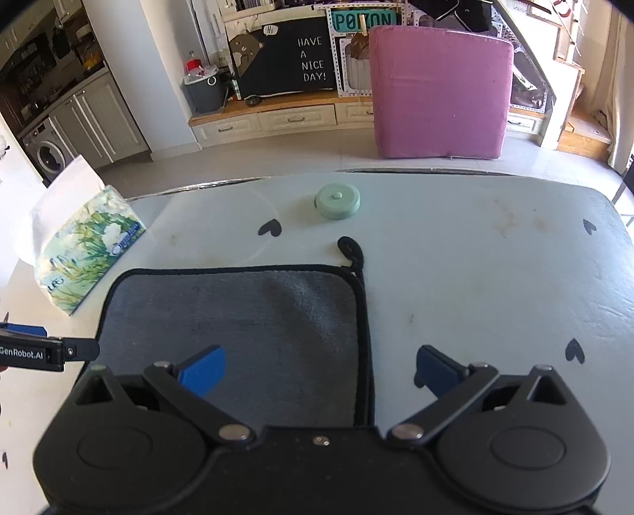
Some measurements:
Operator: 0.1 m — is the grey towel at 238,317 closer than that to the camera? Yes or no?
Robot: no
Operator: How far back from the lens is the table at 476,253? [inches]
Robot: 11.0 in
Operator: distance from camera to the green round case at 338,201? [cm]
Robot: 32.6 cm
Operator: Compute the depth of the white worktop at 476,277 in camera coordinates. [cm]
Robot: 26.6 cm
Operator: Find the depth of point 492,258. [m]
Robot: 0.274 m
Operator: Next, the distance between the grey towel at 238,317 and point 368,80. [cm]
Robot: 163.4 cm
